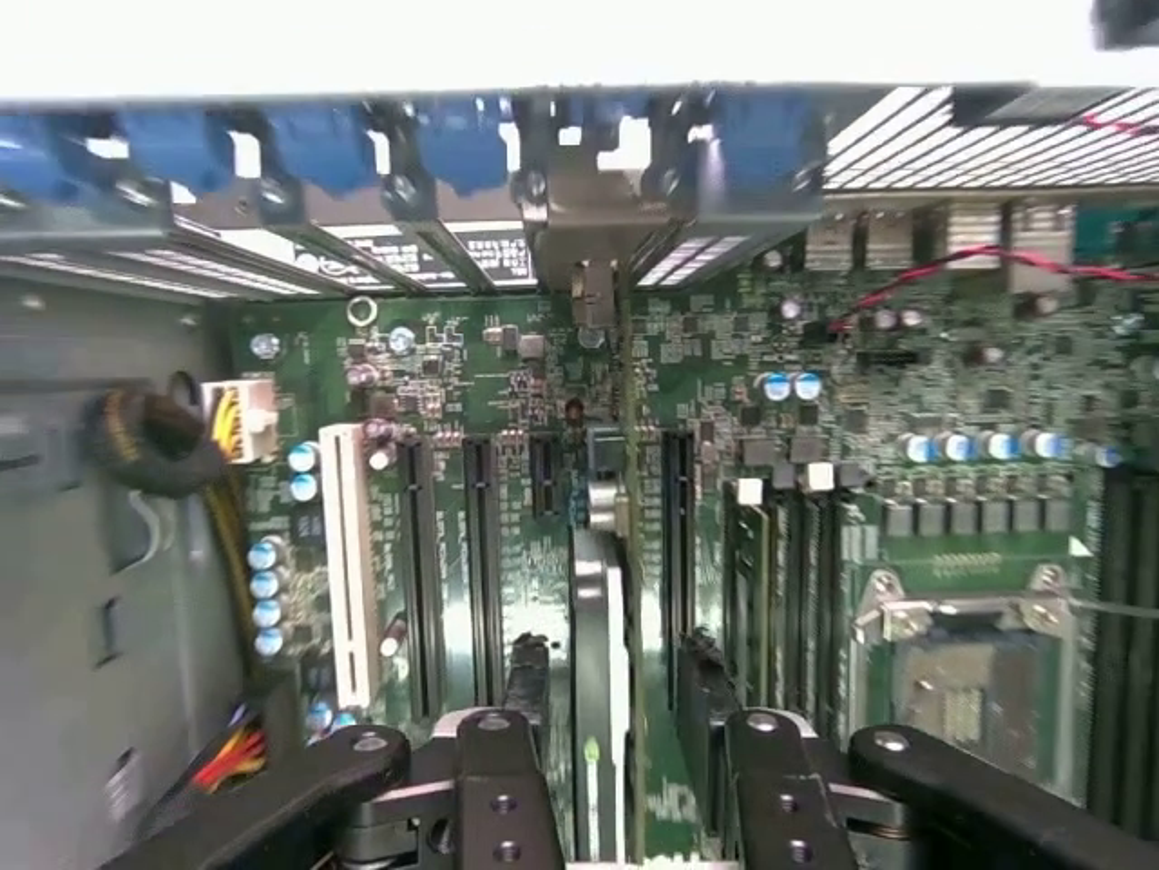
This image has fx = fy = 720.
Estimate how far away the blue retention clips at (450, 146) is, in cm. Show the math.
Actual span ≈ 1.2 cm
Endpoints: (420, 149), (503, 142)
Span in the image = √((503 - 420)² + (149 - 142)²) = 83 px
Depth = focal length · actual span / span in the image = 720 · 1.2 / 83 = 10.4 cm
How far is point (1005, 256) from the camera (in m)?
0.192
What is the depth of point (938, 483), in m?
0.228
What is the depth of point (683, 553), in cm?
22.4
